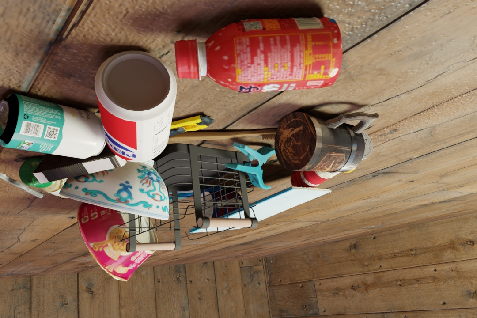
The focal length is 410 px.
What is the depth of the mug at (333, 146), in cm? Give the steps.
Edge pixels: (274, 141), (370, 142)
True span ≈ 13.5 cm
Span in the image = √((370 - 274)² + (142 - 141)²) = 96 px
Distance = focal length · true span / span in the image = 410 · 13.5 / 96 = 57.7 cm
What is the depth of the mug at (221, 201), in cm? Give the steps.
Edge pixels: (201, 203), (242, 203)
True span ≈ 8.9 cm
Span in the image = 242 - 201 = 41 px
Distance = focal length · true span / span in the image = 410 · 8.9 / 41 = 89.0 cm
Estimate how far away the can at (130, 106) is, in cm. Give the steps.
Edge pixels: (135, 50), (135, 161)
True span ≈ 11.3 cm
Span in the image = 161 - 50 = 111 px
Distance = focal length · true span / span in the image = 410 · 11.3 / 111 = 41.7 cm
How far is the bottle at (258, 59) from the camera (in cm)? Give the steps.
Edge pixels: (175, 58), (342, 53)
True span ≈ 14.4 cm
Span in the image = √((342 - 175)² + (58 - 53)²) = 167 px
Distance = focal length · true span / span in the image = 410 · 14.4 / 167 = 35.4 cm
